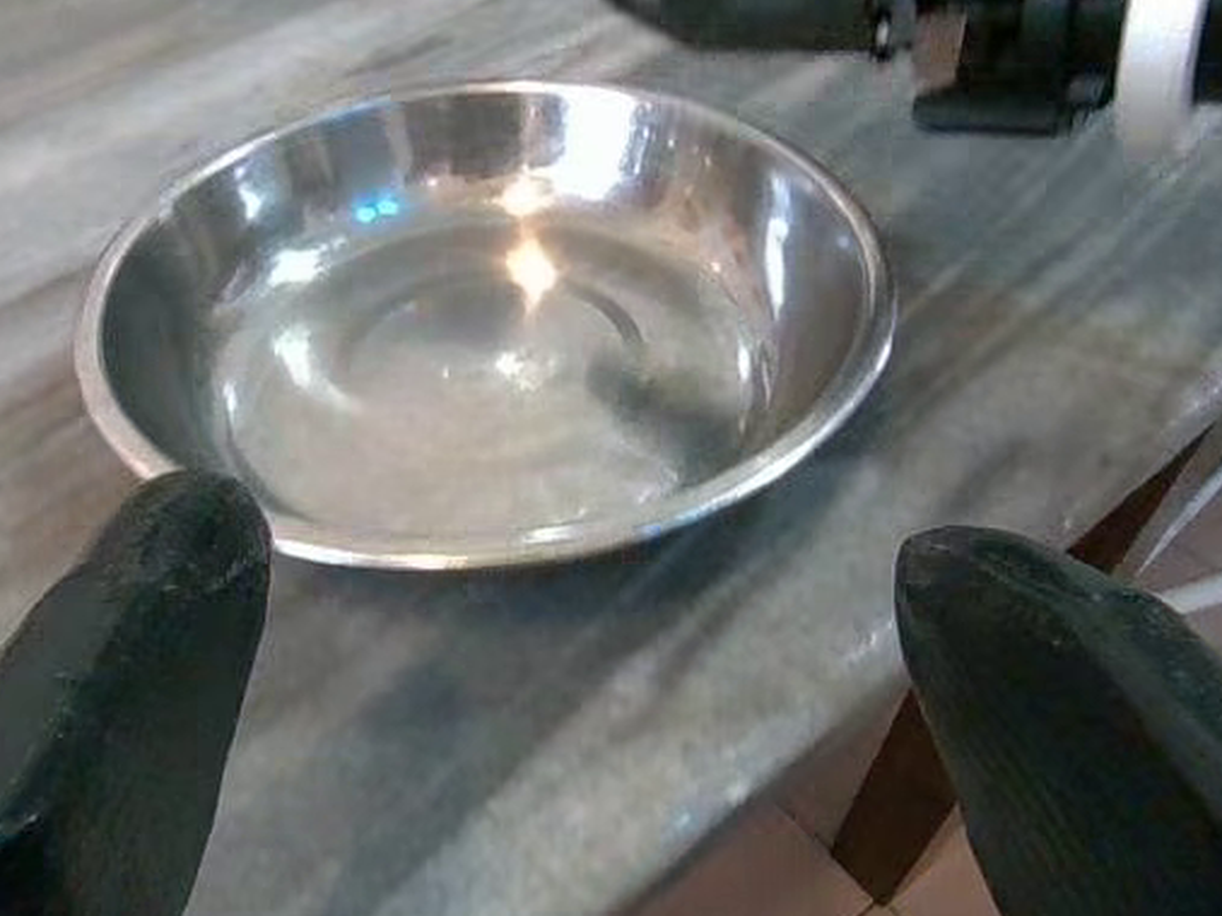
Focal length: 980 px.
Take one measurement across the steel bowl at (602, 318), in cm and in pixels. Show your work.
True size ≈ 15.0 cm
Edges: (79, 348), (892, 302)
Size in pixels = √((892 − 79)² + (348 − 302)²) = 814 px
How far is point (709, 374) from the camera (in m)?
0.205
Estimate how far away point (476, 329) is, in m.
0.218
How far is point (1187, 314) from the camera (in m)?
0.210
